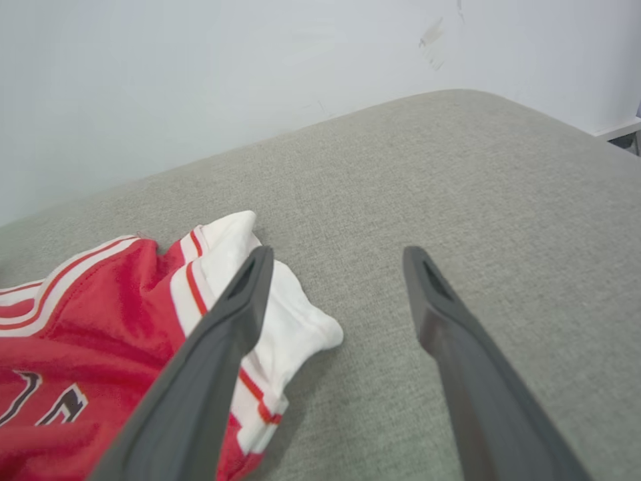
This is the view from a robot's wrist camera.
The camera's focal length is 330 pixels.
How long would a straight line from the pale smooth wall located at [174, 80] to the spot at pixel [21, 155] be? 26.7 centimetres.
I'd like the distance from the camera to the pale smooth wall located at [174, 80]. 48.3 centimetres.
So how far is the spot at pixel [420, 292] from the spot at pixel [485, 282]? 9.9 centimetres.
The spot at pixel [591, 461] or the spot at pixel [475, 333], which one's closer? The spot at pixel [475, 333].
